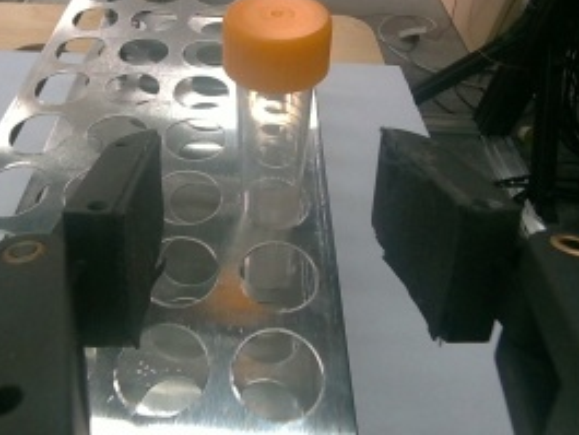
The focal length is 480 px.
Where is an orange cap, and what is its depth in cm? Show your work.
Position in the image: (276, 42)
Edges: (221, 43), (331, 43)
Apparent size = 331 - 221 = 110 px
Real size: about 2.1 cm
Distance from the camera = focal length * real size / apparent size = 480 * 2.1 / 110 = 9.2 cm
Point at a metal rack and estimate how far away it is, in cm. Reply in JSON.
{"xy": [134, 51], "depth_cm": 18.6}
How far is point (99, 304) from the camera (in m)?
0.07
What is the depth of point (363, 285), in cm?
19.7
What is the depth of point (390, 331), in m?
0.18
